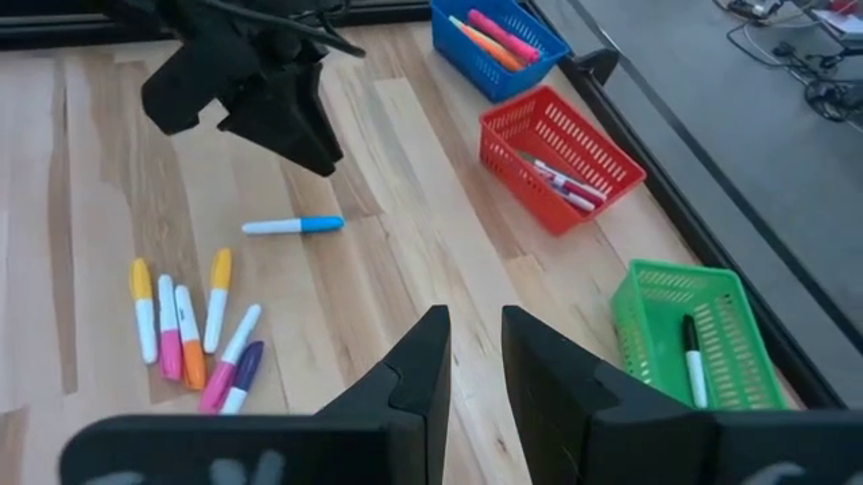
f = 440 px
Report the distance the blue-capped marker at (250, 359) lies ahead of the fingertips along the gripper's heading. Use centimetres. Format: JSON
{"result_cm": 18.3}
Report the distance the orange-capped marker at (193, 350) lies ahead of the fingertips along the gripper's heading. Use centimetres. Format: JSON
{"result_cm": 18.1}
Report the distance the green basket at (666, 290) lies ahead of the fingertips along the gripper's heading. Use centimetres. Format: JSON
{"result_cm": 28.4}
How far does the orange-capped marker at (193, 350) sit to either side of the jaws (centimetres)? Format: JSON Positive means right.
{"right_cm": -19.0}
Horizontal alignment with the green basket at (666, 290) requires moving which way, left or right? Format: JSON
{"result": "right"}
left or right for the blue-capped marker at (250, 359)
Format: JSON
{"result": "left"}
